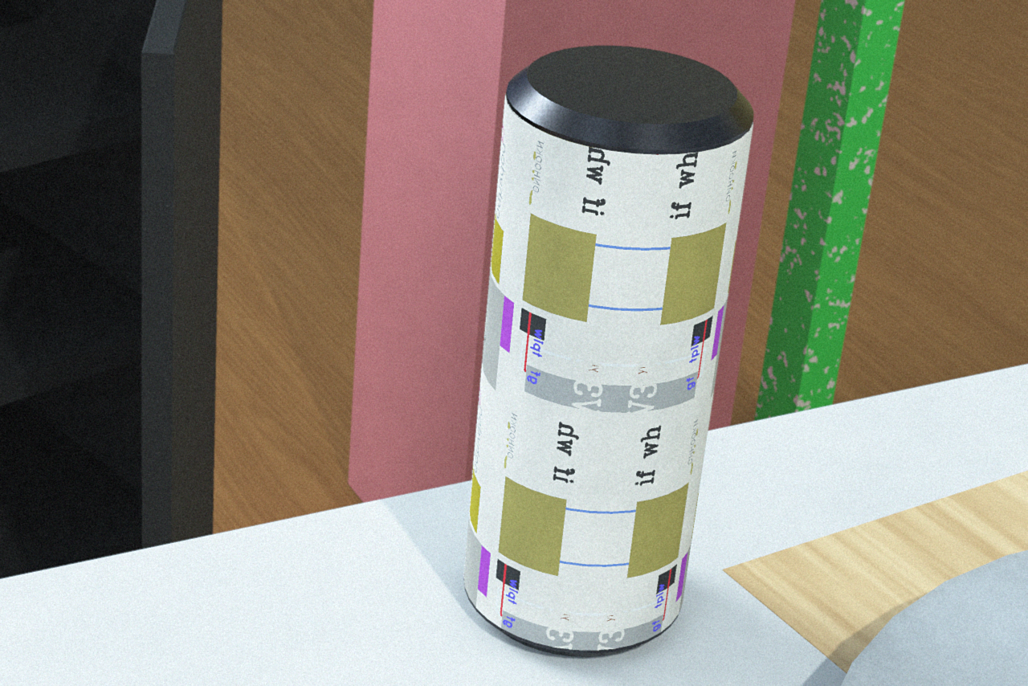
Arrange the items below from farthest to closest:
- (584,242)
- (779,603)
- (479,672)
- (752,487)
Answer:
(752,487)
(779,603)
(479,672)
(584,242)

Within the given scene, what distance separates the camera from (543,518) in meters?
0.47

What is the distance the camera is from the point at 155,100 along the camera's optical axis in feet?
2.96

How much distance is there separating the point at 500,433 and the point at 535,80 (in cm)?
8.0

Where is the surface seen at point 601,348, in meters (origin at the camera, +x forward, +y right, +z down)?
(0.444, 0.019, 0.001)

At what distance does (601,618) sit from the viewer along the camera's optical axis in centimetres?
47.7

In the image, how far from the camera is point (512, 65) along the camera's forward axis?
1600 mm

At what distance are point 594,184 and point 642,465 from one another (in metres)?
0.07

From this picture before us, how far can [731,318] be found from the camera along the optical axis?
183.1cm

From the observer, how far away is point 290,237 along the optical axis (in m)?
2.48

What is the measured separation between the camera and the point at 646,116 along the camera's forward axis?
0.43 metres

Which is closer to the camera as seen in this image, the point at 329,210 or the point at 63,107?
the point at 63,107

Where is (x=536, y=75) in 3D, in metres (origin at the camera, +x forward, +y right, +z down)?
(0.443, 0.005, -0.057)

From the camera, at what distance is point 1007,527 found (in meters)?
0.55

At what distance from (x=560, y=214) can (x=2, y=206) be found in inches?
41.77

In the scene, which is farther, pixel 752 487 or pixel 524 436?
pixel 752 487

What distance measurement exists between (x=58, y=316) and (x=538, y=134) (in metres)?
0.91

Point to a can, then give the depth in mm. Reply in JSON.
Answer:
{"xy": [601, 343], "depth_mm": 443}
